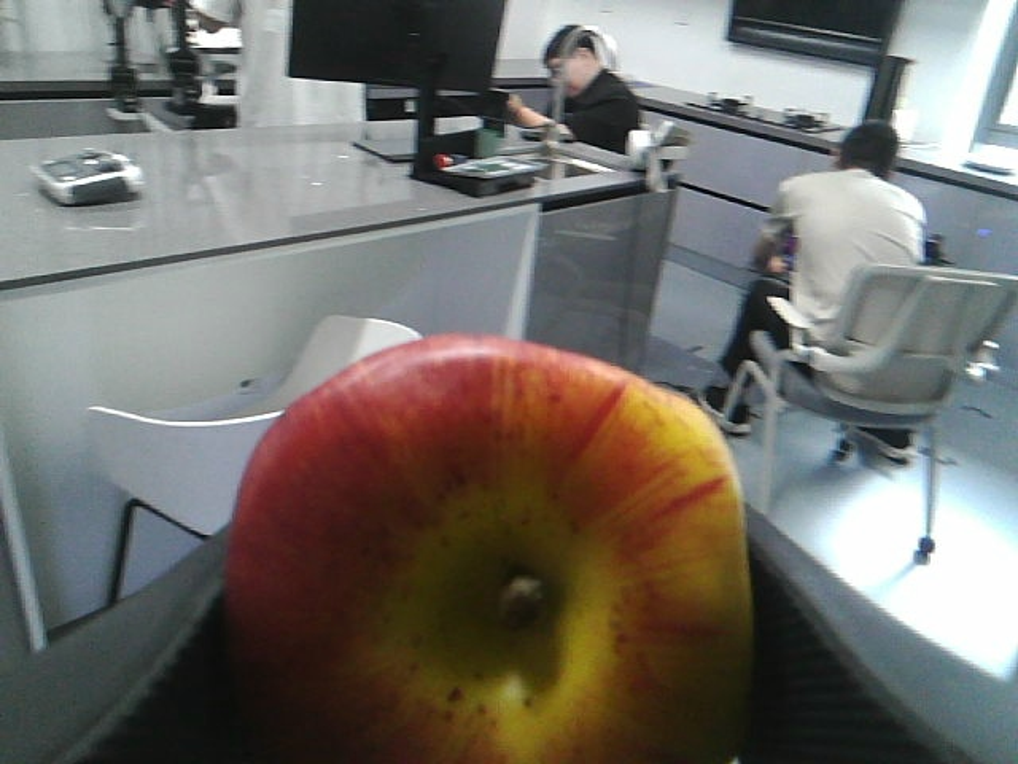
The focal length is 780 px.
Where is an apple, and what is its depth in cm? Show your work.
Location: (485, 559)
Opposite edges: (228, 549), (745, 549)
Apparent size = 745 - 228 = 517 px
Physical size ≈ 6.0 cm
Depth = focal length × physical size / apparent size = 780 × 6.0 / 517 = 9.1 cm
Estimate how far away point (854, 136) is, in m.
2.464
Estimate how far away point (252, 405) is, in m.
1.686
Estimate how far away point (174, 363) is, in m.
1.422
